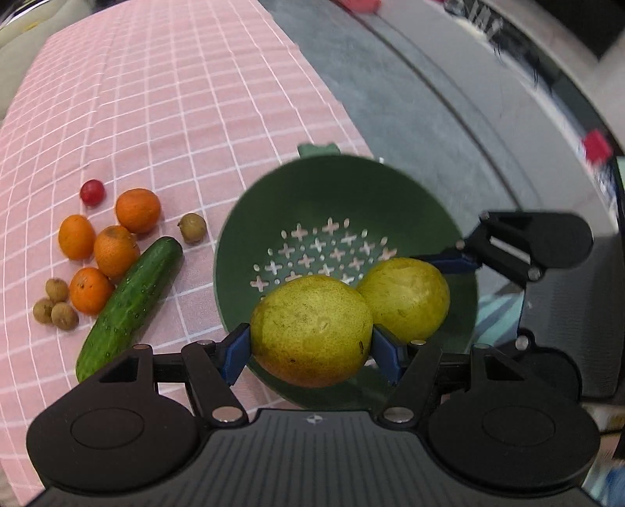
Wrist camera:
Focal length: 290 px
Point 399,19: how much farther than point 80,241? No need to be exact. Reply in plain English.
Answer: 1072 millimeters more distance.
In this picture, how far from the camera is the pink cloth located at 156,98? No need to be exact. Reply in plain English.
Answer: The pink cloth located at 156,98 sits about 306 millimeters away.
